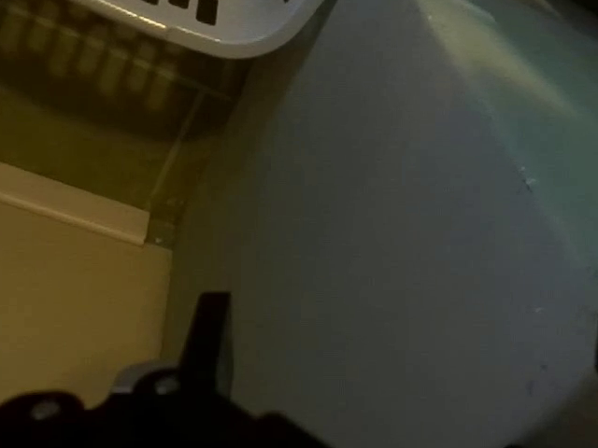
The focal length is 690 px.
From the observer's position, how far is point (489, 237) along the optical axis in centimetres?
35.1

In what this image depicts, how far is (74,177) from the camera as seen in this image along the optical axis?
117.4 centimetres

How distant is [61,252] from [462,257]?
83.8 centimetres

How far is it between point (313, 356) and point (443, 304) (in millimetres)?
163

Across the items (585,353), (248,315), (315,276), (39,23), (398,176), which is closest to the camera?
(585,353)

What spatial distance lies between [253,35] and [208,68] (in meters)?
0.300

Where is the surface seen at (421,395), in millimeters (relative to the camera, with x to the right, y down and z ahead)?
(64, 90, 360)

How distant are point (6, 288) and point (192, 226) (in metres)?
0.292

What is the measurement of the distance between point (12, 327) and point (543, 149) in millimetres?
763

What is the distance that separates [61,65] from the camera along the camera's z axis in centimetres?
104.5

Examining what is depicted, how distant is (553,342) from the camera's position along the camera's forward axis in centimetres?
28.5

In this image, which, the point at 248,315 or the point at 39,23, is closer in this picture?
the point at 248,315

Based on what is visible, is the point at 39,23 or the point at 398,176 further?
the point at 39,23

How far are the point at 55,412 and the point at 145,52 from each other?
999 millimetres

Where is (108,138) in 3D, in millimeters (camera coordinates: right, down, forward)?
(-316, -142, 1132)

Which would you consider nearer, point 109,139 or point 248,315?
point 248,315

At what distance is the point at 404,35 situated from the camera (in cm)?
54.3

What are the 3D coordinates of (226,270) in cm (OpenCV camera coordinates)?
(-8.7, 5.5, 81.8)

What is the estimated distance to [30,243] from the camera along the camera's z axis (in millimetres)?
1049

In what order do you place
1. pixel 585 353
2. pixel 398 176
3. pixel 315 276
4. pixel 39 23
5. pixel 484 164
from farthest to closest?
pixel 39 23, pixel 315 276, pixel 398 176, pixel 484 164, pixel 585 353

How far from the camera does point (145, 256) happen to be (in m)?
1.159

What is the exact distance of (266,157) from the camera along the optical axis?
0.810 meters

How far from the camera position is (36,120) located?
109.9 centimetres
